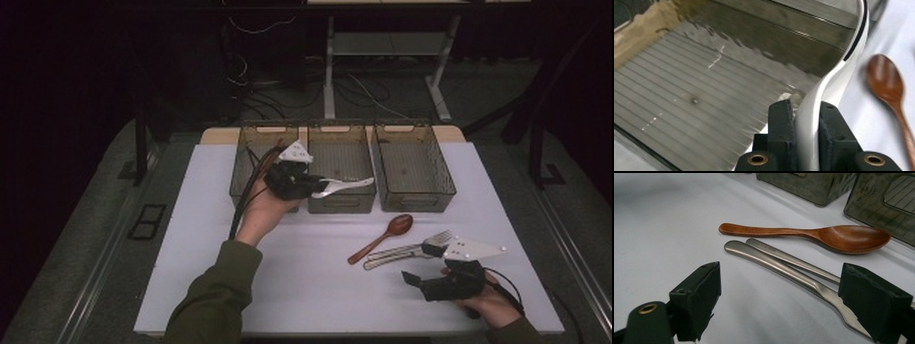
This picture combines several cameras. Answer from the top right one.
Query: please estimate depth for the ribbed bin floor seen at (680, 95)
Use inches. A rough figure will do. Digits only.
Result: 11
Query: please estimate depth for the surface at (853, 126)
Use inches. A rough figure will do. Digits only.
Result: 10
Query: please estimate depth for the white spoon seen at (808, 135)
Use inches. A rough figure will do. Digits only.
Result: 4
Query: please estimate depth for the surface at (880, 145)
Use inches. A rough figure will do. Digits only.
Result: 9
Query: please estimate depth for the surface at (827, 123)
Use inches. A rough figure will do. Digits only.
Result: 3
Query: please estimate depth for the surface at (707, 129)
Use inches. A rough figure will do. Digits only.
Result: 10
